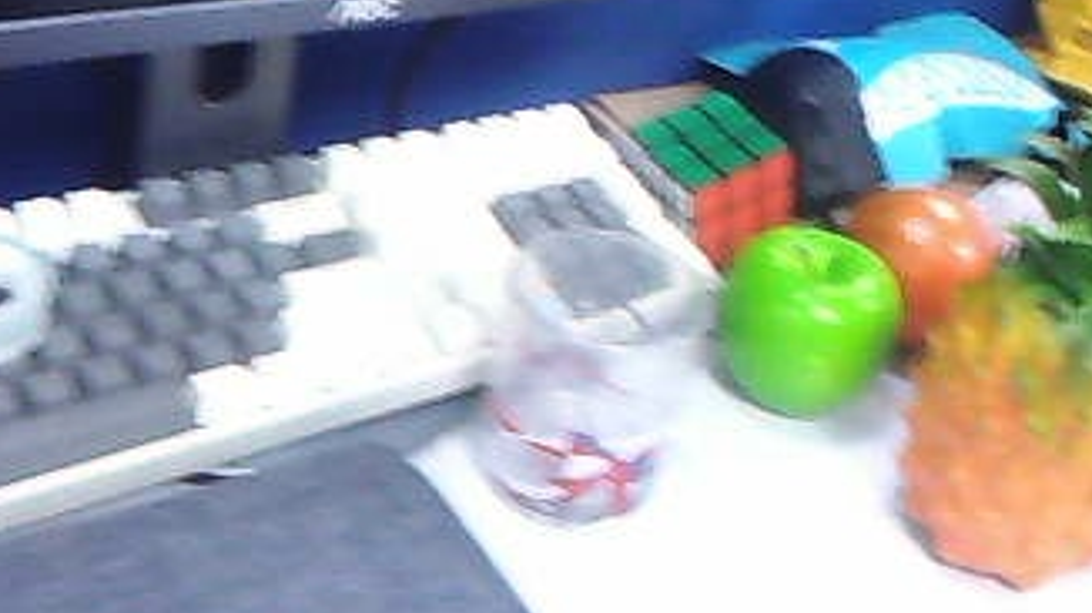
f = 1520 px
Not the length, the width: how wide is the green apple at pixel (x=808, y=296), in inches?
~2.9 inches
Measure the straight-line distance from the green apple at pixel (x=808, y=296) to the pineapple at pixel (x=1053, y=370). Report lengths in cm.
~11.9 centimeters
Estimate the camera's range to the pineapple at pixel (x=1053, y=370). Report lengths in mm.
~562 millimeters
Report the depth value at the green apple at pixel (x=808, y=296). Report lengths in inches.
~25.5 inches
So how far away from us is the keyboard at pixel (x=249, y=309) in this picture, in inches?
~23.0 inches
